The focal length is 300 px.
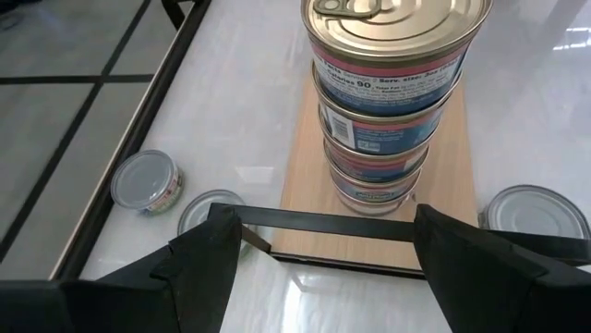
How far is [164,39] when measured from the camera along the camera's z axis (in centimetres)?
216.7

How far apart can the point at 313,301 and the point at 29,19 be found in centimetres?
369.5

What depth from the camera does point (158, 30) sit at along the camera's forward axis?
2239 mm

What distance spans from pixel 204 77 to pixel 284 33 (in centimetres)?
17.0

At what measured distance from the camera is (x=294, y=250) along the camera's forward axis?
315 millimetres

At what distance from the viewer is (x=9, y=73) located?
2293 millimetres

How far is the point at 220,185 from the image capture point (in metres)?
0.422

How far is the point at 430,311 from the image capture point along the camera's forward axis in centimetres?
30.5

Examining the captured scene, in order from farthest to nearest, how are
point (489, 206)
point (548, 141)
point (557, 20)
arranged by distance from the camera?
point (557, 20) → point (548, 141) → point (489, 206)

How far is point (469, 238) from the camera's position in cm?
7.6

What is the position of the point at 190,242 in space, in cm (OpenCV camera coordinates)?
(-2.7, 1.8, 7.5)

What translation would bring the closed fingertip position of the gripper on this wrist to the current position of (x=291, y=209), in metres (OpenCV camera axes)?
(-0.018, 0.026, 0.228)

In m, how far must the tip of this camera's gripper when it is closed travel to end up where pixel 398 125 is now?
0.081

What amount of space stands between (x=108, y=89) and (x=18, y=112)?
2.194 ft

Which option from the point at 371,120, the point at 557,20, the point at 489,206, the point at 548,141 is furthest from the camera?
the point at 557,20

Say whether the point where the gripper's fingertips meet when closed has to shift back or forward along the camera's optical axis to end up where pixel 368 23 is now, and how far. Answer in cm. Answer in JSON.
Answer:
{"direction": "forward", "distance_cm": 2.9}

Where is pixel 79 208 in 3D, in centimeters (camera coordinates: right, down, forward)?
(-112.5, 19.9, 152.3)

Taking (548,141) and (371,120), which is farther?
(548,141)

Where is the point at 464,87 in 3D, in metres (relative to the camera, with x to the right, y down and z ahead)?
(0.242, -0.120, 0.431)

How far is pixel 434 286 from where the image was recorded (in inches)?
3.57

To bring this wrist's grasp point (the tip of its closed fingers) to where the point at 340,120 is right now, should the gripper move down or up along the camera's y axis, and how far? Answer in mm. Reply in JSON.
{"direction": "up", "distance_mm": 48}

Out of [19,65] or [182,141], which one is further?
[19,65]

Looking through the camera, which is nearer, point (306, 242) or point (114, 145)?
point (306, 242)

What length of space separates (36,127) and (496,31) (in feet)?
8.160

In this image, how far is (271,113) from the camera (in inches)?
18.47

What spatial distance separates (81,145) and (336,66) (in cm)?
208.9

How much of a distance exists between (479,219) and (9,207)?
2196 millimetres
